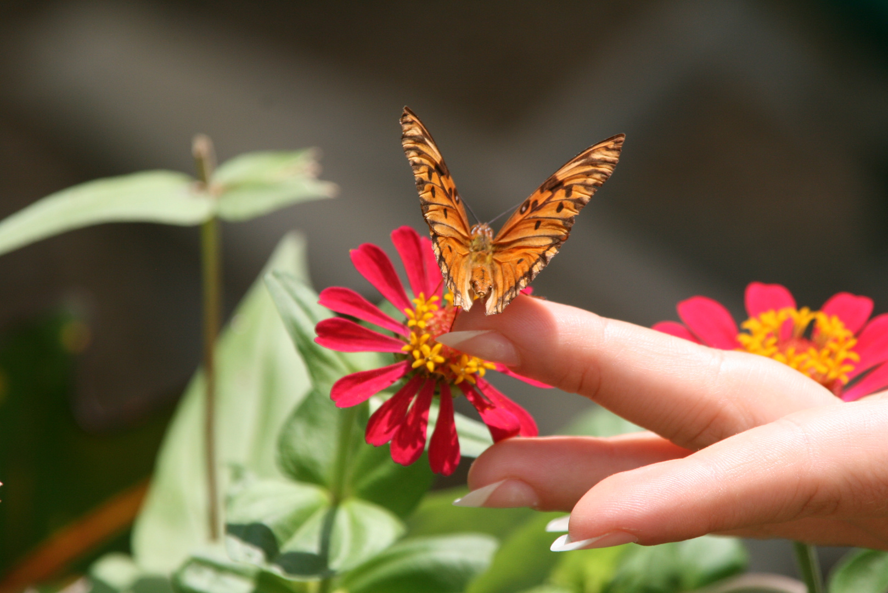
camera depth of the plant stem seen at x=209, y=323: 25.0cm.
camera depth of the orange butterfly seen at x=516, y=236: 18.7cm.
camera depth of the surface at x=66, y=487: 35.8cm.
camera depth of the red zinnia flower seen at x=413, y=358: 20.4cm.
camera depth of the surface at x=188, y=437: 29.5cm.
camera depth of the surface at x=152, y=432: 37.2cm.
